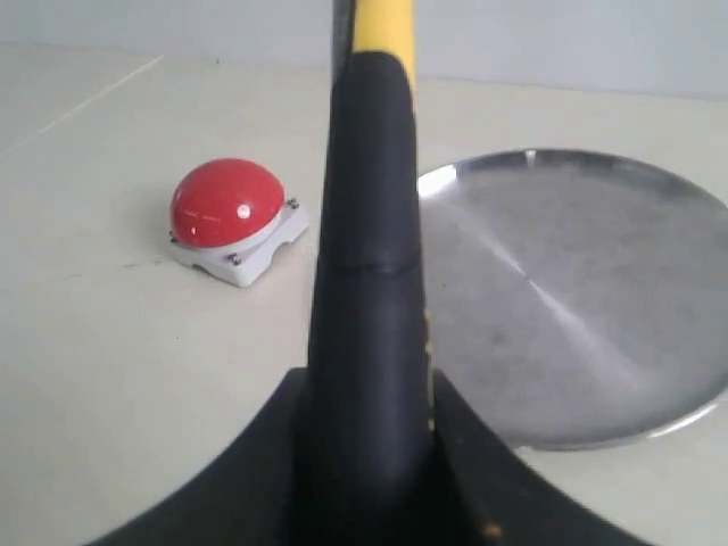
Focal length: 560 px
Q1. Camera-to-point (79, 36) range? Answer in metres. Number only.
A1. 0.928

Q2. Point (117, 386) is how far from the camera? Answer in metres. Number only.
A2. 0.380

Q3. Estimate the depth separation of point (444, 320) relative to point (255, 481). Answer in metres. Number only.
A3. 0.286

Q4. Which one is deeper in the image, point (269, 524) or point (272, 207)?
A4. point (272, 207)

